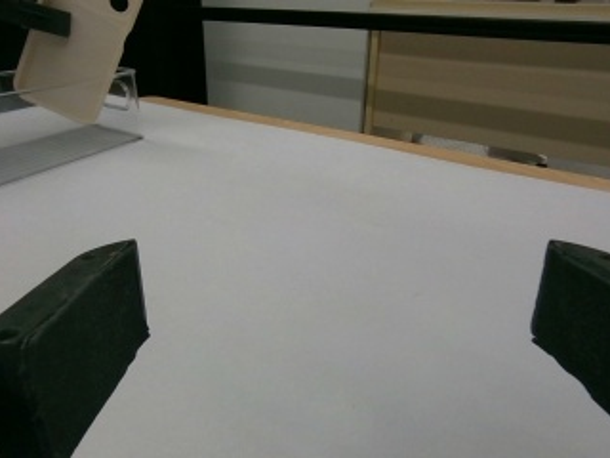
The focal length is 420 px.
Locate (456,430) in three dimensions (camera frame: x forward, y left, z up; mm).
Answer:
(161, -59, -78)

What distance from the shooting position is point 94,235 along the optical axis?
0.286m

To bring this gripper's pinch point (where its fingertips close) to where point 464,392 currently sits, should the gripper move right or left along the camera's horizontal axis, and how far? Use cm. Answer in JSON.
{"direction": "right", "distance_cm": 6.0}

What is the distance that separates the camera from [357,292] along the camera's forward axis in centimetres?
23.4

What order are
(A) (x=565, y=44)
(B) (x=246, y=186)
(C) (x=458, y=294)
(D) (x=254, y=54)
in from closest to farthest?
(C) (x=458, y=294) < (B) (x=246, y=186) < (A) (x=565, y=44) < (D) (x=254, y=54)

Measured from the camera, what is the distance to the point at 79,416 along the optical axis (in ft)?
0.222

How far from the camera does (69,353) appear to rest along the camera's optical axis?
0.212 ft

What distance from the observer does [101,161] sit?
40.9cm

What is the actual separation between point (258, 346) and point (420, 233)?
149 millimetres

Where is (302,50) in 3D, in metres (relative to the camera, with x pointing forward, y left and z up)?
(1.543, 0.011, 0.666)

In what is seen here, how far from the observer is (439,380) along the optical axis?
182mm

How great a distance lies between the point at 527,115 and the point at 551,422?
1.343 m

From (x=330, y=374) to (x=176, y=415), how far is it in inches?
2.63

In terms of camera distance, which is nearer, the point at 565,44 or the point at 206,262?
the point at 206,262

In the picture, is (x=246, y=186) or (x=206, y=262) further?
(x=246, y=186)

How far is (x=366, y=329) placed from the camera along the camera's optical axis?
0.209 meters

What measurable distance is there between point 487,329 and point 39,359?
202 millimetres

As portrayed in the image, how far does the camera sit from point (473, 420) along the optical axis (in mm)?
164

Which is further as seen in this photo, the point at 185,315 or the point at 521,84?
the point at 521,84

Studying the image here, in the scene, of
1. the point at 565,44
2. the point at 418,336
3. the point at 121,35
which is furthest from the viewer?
the point at 565,44

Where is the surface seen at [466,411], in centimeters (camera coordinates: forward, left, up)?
(16.8, -6.5, -7.4)

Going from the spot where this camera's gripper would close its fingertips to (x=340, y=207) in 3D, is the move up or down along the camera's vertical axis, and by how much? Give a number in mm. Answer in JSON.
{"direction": "up", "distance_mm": 24}

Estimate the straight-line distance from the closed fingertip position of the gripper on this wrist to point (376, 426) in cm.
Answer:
8.9

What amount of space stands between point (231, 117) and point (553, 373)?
0.518 metres

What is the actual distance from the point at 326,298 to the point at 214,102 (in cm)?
179.1

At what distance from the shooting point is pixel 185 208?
1.053 ft

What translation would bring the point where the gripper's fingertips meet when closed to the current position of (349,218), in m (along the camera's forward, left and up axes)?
(0.197, -0.026, 0.014)
